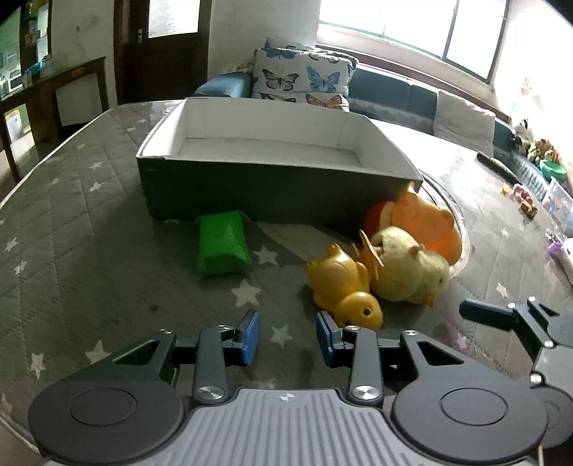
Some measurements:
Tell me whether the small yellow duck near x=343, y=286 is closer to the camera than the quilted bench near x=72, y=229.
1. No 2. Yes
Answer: 2
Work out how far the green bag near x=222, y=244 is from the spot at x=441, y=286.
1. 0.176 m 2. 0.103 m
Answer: 1
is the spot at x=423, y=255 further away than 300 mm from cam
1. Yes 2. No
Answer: 2
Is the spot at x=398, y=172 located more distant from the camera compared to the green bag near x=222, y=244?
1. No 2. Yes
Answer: 2
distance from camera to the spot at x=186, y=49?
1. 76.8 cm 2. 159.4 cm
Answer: 2
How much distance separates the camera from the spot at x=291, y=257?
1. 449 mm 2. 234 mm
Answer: 2
